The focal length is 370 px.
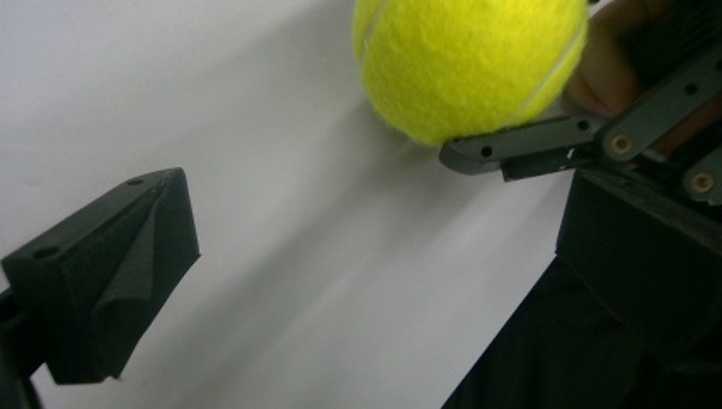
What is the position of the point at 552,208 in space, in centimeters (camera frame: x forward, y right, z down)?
(27.8, 14.5, 0.3)

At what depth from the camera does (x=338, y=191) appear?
183 mm

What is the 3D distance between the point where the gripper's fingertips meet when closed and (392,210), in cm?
9.4

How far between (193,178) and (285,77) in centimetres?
7.1

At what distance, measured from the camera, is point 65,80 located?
0.130m

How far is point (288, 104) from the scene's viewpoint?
180 mm

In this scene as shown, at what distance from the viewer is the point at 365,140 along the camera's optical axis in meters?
0.203

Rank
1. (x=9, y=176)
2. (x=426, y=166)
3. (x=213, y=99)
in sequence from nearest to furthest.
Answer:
(x=9, y=176) < (x=213, y=99) < (x=426, y=166)

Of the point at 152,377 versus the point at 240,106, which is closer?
the point at 152,377

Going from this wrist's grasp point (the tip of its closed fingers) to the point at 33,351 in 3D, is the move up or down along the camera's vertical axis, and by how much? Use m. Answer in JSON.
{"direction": "down", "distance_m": 0.027}

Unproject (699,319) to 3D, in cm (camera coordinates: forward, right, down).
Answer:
(6.2, 5.7, 2.0)

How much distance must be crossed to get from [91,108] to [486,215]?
0.217m

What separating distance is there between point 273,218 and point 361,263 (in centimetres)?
4.9

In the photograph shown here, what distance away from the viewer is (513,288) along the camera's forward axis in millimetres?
241

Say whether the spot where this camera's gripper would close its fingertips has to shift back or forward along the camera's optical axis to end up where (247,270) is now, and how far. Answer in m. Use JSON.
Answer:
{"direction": "forward", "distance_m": 0.041}

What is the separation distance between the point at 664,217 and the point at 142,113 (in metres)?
0.164

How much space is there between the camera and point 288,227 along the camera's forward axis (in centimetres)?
16.3

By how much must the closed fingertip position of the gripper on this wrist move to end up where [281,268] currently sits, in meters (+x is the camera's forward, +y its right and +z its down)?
(0.049, -0.038, 0.032)

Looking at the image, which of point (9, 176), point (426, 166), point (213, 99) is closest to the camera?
point (9, 176)

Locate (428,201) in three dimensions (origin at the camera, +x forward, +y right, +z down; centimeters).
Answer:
(21.9, 4.0, -0.2)

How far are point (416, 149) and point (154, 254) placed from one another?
6.84 inches

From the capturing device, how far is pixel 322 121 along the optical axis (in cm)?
18.9

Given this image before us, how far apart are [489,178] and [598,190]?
175 millimetres

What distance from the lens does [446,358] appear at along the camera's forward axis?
194mm

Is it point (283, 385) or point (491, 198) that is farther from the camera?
point (491, 198)

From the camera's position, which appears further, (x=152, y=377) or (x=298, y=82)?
(x=298, y=82)

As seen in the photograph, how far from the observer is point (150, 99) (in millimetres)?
145
